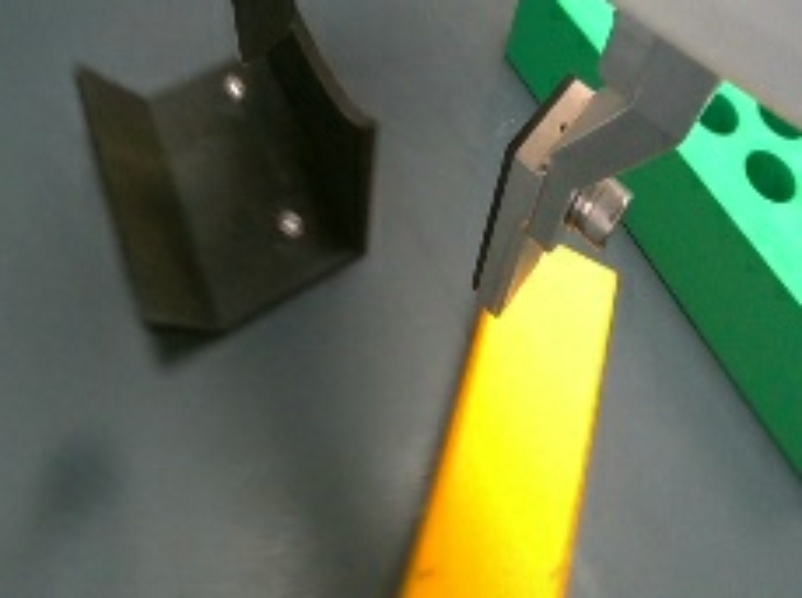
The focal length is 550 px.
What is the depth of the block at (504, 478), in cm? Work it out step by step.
Real size ≈ 5.1 cm
Edge pixels: (442, 461), (580, 500)
Size in pixels = √((580 − 442)² + (500 − 461)²) = 143 px
Distance from the camera = focal length × real size ÷ size in pixels = 550 × 5.1 ÷ 143 = 19.6 cm
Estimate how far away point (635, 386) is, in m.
0.250
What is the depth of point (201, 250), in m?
0.265
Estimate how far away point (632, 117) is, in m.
0.094
